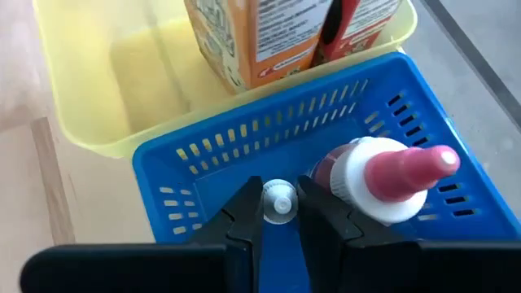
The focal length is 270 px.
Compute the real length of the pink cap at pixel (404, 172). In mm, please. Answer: 23 mm.
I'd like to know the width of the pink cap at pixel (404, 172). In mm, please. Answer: 11 mm.
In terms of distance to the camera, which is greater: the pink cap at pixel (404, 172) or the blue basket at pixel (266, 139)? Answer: The blue basket.
